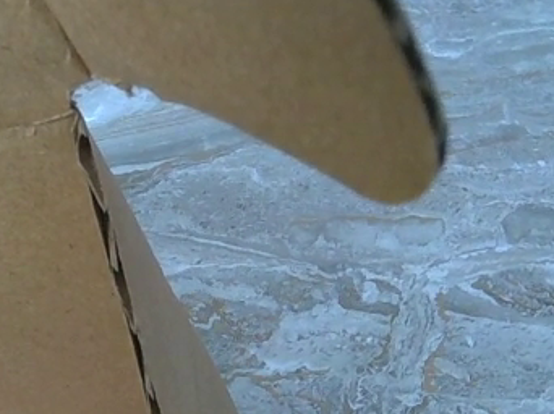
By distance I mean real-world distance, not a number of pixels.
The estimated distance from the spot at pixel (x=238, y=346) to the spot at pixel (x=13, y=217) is 19.2 cm.
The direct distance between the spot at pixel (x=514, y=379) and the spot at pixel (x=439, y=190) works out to 9.8 cm.
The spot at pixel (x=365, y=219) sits 30.6 cm from the camera.
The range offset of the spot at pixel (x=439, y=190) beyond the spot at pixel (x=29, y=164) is 23.0 cm.
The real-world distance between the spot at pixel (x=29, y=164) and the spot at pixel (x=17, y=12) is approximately 2.1 cm.
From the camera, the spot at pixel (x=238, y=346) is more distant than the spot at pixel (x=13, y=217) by 18.2 cm.
